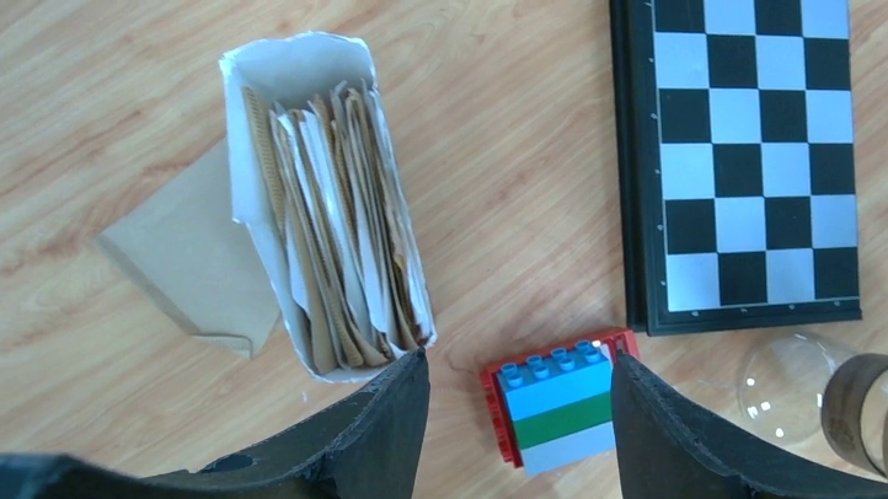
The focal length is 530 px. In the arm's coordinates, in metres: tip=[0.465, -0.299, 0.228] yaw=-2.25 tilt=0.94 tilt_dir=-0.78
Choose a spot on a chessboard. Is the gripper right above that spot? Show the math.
Chessboard: at (731, 66)
Spot straight below the gripper: (475, 338)
Offset right in the image ≈ 0.161 m
Offset up in the image ≈ 0.180 m
Image right, in the arm's axes = (cos(yaw), sin(yaw)) = (cos(-2.25), sin(-2.25)) = (-0.628, -0.778)
Image up, in the arm's axes = (-sin(yaw), cos(yaw)) = (0.778, -0.628)
Move = offset right × image right + offset up × image up = 0.161 × (-0.628, -0.778) + 0.180 × (0.778, -0.628) = (0.039, -0.238) m
Goal = tip + move = (0.465, -0.299) + (0.039, -0.238) = (0.504, -0.537) m
Length of the move = √(0.039² + (-0.238)²) = 0.241 m
Lined up (within 0.02 m)? 0.241 ≥ 0.02, so no
